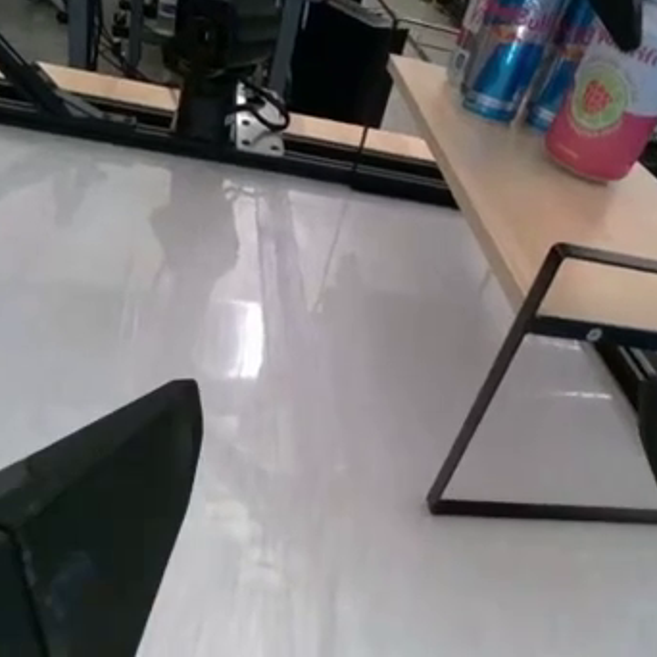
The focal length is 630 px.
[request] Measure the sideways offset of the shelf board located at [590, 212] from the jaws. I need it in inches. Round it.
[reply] right by 5 inches
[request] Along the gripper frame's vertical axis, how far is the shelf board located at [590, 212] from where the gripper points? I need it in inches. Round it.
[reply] down by 1 inch
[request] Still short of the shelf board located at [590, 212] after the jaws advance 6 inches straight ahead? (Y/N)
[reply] Y
